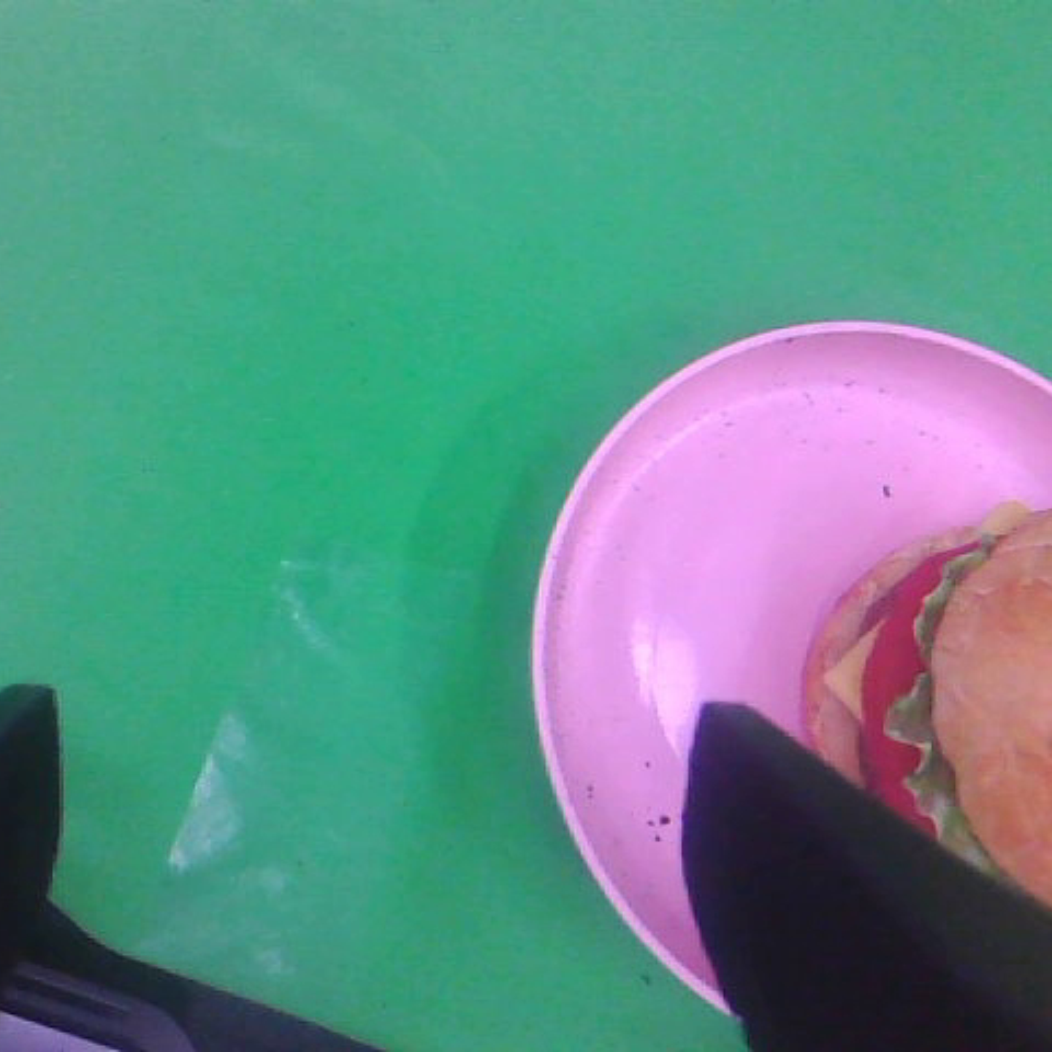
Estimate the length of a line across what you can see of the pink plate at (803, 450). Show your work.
Actual span ≈ 19.2 cm
Edge pixels: (576, 843), (942, 334)
Span in the image = √((942 - 576)² + (843 - 334)²) = 627 px
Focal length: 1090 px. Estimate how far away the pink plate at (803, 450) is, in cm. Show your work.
Distance from the camera = focal length · actual span / span in the image = 1090 · 19.2 / 627 = 33.4 cm
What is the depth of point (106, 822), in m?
0.323
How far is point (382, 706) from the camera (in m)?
0.334
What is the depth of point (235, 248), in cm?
36.2
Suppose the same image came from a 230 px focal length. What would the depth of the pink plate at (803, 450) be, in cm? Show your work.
Distance from the camera = focal length · actual span / span in the image = 230 · 19.2 / 627 = 7.0 cm
